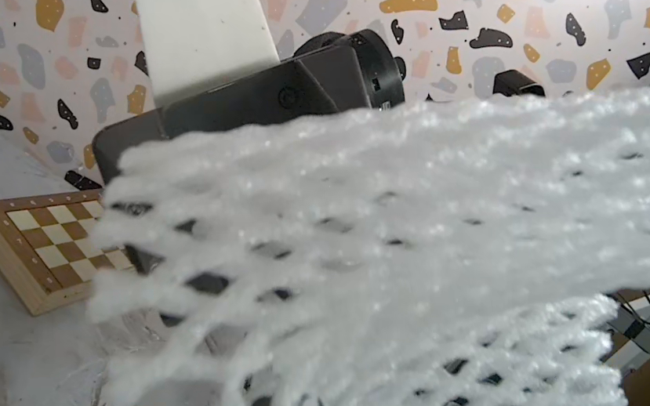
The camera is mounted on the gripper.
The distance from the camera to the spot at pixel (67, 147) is 72 cm.
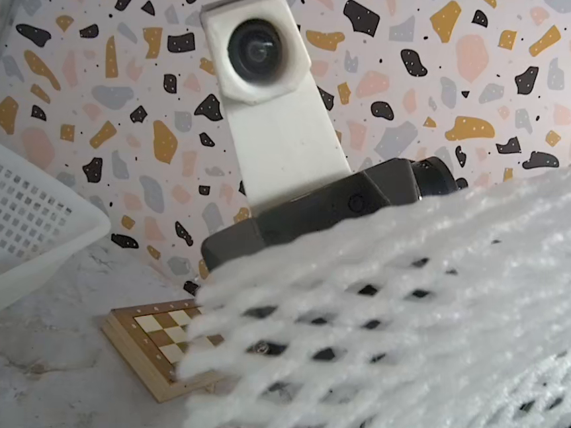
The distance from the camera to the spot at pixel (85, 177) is 81 cm.
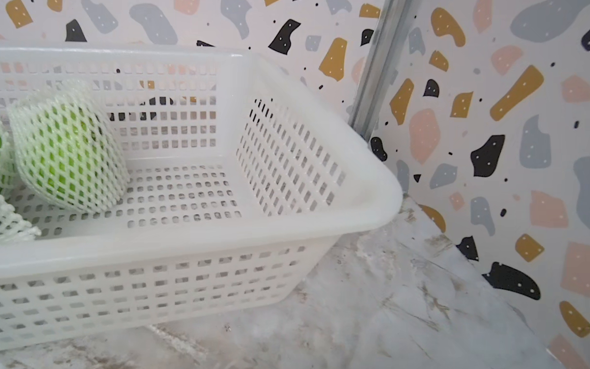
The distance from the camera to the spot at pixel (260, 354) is 20 cm.
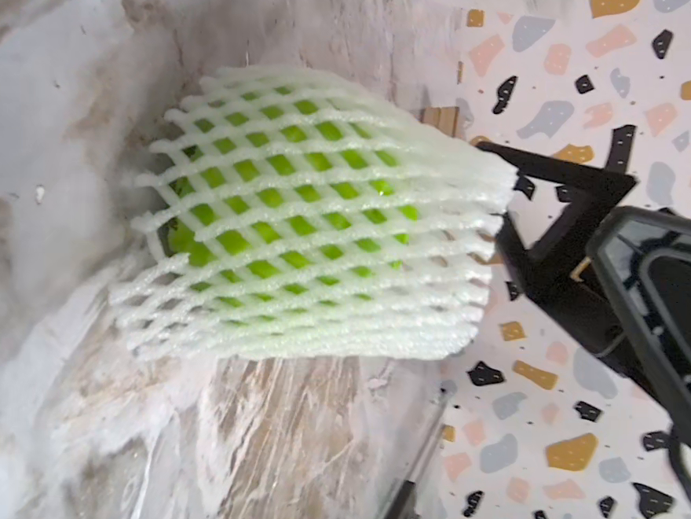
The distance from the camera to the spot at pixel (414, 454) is 58 cm.
